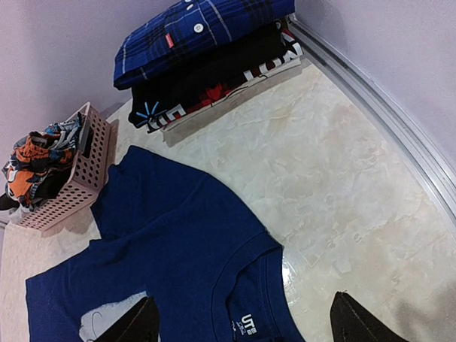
> Which side is the pink basket at column 79, row 192 on compared to the navy garment at column 183, row 242 in the image, right or left?
Left.
> where is the pink basket at column 79, row 192 relative to the cloth at column 184, row 31 in camera left/right, up/down, forward/back terms? Measure in cm.
21.7 centimetres to the left; 21.9 centimetres down; 10.2 centimetres forward.
> Direction in the image for moving the navy garment at column 183, row 242 to the cloth at column 184, row 31? Answer up or down.
Up.
